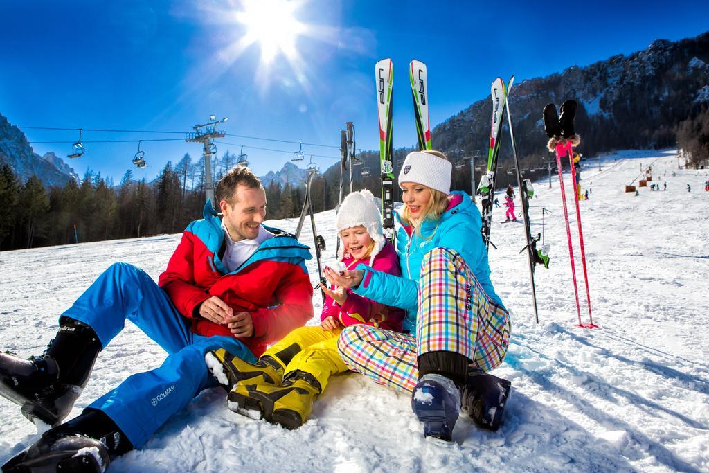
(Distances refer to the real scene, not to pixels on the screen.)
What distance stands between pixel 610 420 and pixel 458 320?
2.74ft

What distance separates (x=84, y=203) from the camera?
41469 mm

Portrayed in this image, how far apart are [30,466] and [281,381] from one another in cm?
87

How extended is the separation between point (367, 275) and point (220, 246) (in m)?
0.89

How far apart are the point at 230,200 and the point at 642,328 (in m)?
3.29

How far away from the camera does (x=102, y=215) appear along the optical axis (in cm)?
4281

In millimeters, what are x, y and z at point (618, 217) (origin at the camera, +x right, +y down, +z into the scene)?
(9748, -715, 14281)

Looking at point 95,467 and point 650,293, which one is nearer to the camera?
point 95,467

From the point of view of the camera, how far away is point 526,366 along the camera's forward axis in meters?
2.29

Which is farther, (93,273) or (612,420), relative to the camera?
(93,273)

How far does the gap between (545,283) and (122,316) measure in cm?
508

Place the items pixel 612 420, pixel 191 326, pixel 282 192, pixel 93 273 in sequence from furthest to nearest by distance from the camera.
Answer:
pixel 282 192, pixel 93 273, pixel 191 326, pixel 612 420

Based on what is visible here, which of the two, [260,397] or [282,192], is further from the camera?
[282,192]

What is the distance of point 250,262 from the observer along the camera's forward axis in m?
2.02

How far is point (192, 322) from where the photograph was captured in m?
2.06

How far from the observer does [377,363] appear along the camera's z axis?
1.73 metres

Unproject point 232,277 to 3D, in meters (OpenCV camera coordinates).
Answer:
(-0.64, 0.21, 2.03)

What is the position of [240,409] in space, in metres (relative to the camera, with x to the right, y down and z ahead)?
(-0.44, 0.67, 1.50)

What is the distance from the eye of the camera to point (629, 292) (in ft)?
14.6

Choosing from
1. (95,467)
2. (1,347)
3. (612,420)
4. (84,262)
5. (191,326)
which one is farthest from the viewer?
(84,262)

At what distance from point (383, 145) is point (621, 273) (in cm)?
402

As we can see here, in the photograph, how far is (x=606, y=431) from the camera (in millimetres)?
1502

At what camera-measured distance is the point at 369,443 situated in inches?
54.1
